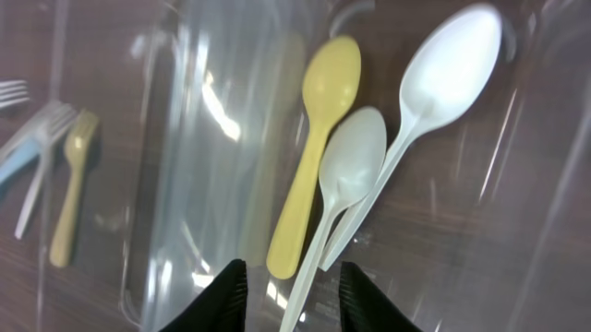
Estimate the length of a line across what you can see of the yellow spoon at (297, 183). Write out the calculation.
Actual size ≈ 16.2 cm
Edges: (269, 270), (346, 37)
Size in pixels = √((346 - 269)² + (270 - 37)²) = 245 px
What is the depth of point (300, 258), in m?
0.205
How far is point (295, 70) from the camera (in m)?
0.200
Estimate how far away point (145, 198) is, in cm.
25.3
